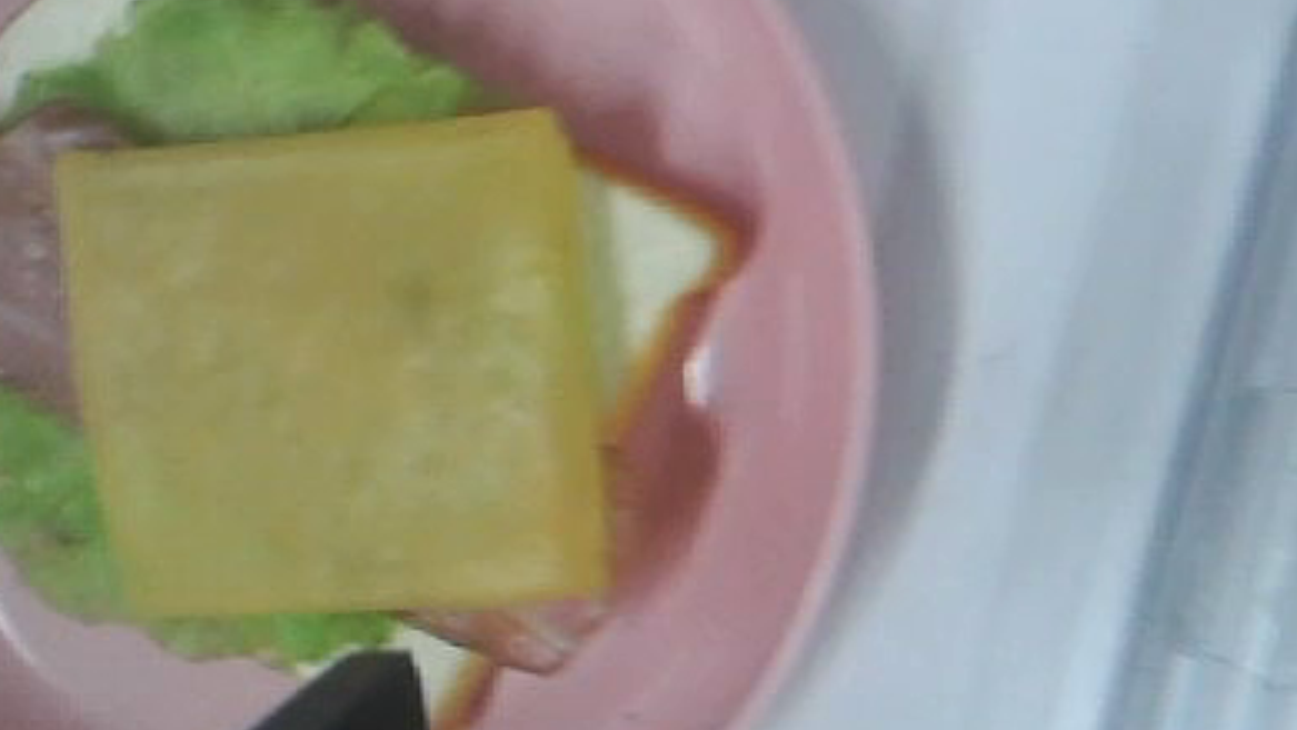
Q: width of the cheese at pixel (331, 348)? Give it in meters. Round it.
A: 0.09m wide.
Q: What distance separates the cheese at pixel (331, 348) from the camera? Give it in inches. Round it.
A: Looks like 11in.
